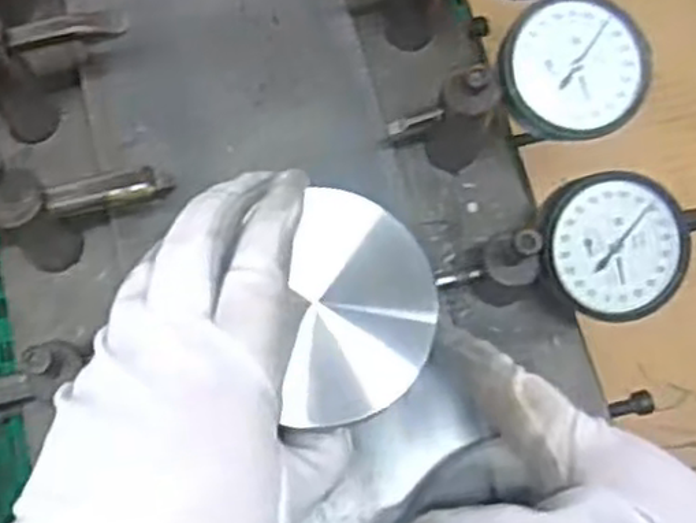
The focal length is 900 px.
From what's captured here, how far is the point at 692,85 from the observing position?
55.6cm

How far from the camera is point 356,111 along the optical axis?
376 mm

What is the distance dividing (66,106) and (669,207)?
0.249 meters

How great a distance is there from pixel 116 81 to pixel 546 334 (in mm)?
207

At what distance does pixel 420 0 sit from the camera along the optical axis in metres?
0.362

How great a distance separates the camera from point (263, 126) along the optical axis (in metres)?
0.373

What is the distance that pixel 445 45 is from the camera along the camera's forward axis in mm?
397

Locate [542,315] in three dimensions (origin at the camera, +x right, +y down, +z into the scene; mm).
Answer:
(75, 20, 362)

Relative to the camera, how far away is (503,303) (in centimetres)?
36.4

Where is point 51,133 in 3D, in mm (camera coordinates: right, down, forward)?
(-130, -56, 380)

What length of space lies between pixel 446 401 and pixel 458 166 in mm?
98

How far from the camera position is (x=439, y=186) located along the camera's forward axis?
0.377 m

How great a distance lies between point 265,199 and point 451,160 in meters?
0.109

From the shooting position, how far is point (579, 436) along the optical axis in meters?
0.288

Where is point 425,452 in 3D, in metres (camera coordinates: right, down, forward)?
(0.028, 0.069, 0.341)

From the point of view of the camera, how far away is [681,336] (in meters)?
0.501

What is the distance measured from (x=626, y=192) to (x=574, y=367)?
0.072 meters
